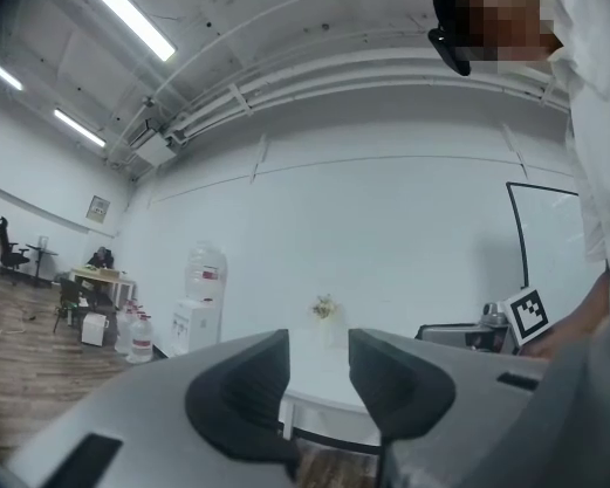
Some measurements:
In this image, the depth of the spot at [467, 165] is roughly 99.1 centimetres.
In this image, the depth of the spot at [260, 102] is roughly 150.3 centimetres.
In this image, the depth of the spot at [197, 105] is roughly 190.9 centimetres.
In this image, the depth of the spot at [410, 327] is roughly 88.0 centimetres.
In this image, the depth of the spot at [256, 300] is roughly 130.4 centimetres.
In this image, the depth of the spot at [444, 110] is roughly 120.1 centimetres.
